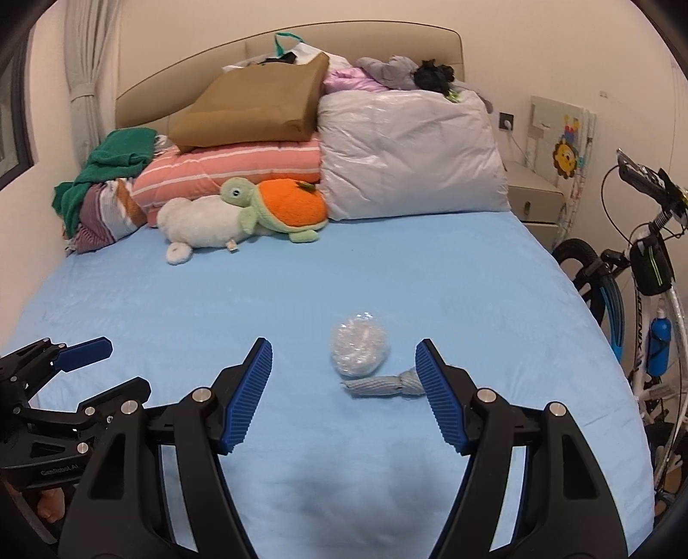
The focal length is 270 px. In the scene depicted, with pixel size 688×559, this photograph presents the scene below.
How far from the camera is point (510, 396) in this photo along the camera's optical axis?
0.255 meters

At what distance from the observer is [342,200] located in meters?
0.558

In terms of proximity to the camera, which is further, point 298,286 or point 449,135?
point 449,135

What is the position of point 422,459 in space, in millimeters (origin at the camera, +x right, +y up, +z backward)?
(81, -189, -217)

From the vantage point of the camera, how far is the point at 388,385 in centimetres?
26.9

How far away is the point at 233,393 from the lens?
78 millimetres

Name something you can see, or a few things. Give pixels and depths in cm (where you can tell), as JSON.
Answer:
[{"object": "bicycle", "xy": [645, 280]}, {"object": "crumpled clear plastic ball", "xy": [359, 347]}, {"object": "twisted grey wrapper", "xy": [384, 385], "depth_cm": 26.9}, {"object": "nightstand", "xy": [533, 198], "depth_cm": 85.1}]

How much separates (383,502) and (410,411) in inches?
4.32

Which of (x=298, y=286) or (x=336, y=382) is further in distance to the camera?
(x=298, y=286)

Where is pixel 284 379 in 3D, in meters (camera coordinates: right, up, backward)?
(-0.074, -0.127, -0.306)

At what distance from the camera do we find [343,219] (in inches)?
23.83

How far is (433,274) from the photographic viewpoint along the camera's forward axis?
440 millimetres

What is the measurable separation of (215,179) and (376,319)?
0.517 metres

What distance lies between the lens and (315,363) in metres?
0.323

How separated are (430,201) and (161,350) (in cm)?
61.0

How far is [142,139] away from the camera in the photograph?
0.744 metres

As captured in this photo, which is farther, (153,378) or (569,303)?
(569,303)

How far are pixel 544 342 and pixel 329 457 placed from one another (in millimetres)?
337
